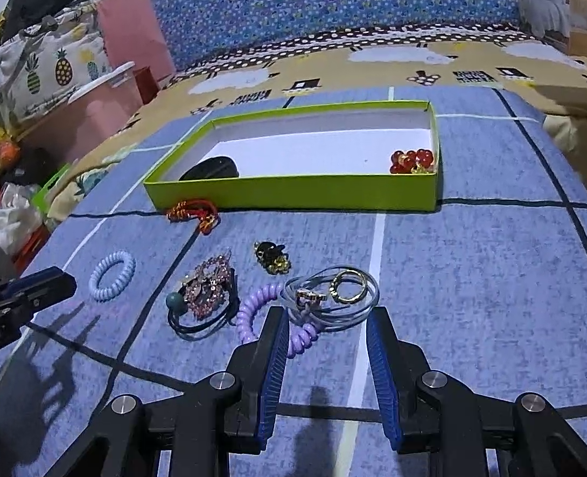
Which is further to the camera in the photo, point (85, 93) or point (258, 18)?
point (258, 18)

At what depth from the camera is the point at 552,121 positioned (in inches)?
17.03

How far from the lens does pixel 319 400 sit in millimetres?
150

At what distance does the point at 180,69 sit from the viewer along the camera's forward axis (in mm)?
1464

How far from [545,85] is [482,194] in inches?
23.87

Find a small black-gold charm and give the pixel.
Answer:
(271,257)

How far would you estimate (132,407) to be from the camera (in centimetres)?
6.6

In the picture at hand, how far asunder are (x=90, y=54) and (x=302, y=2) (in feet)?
2.95

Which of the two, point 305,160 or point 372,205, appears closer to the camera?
point 372,205

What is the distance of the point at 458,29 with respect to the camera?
103.5 cm

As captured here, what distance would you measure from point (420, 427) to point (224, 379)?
49 millimetres

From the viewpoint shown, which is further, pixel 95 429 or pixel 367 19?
pixel 367 19

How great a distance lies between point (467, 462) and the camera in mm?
47

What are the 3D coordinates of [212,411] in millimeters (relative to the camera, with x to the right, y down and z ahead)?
(-19, 40, 68)

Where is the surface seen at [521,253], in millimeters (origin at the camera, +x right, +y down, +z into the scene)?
(148, 11, 180)

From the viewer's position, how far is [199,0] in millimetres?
1210

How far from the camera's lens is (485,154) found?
269mm

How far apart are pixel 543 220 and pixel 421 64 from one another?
2.478 ft
